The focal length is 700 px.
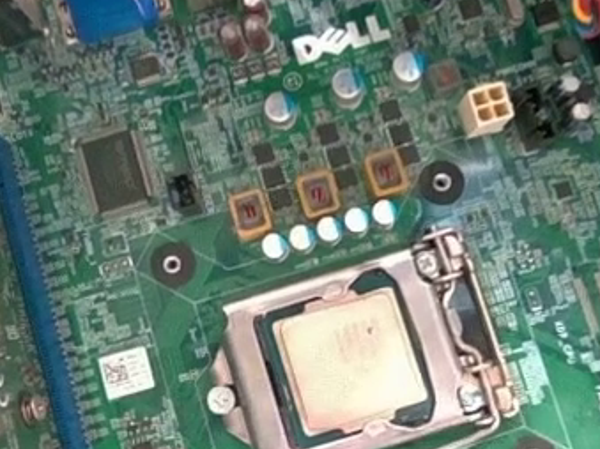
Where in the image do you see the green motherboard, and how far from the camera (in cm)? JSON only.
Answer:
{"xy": [158, 320], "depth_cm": 18.5}

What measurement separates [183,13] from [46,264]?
0.080m

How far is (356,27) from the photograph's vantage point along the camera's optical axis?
0.196m

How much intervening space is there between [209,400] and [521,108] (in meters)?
0.111

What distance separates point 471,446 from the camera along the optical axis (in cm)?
18.0

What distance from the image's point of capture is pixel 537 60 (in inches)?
7.65

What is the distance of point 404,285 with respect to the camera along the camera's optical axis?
7.14 inches

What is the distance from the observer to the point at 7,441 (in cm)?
14.4

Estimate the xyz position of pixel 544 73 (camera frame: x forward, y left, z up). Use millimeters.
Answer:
(194, -67, 41)

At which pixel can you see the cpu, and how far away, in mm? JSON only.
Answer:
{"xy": [349, 361], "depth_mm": 177}

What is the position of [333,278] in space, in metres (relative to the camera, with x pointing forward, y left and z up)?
(0.181, -0.009, -0.014)

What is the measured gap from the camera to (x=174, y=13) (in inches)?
7.76

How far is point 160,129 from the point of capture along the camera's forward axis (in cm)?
19.3

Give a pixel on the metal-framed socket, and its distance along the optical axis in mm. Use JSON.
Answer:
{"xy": [246, 400], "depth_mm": 178}

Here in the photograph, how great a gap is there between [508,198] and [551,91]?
31 millimetres

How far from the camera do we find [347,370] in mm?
177

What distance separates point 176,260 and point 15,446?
0.062 meters
